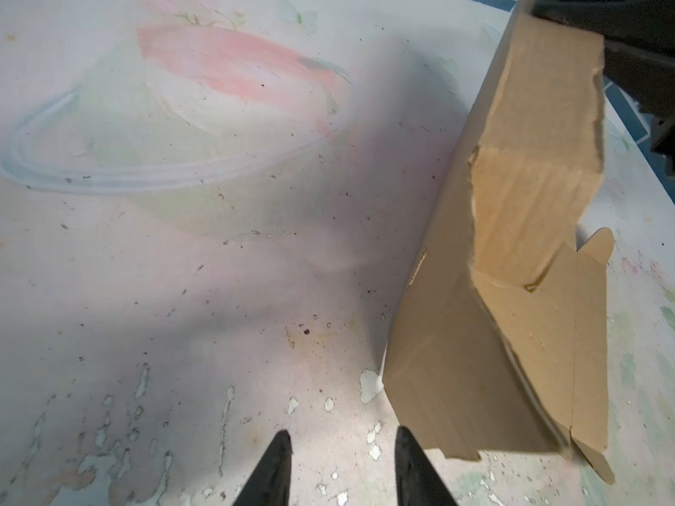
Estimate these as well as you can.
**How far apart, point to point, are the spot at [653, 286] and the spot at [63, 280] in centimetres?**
60.1 centimetres

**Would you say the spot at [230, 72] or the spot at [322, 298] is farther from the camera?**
The spot at [230, 72]

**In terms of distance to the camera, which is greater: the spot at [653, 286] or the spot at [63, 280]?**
The spot at [653, 286]

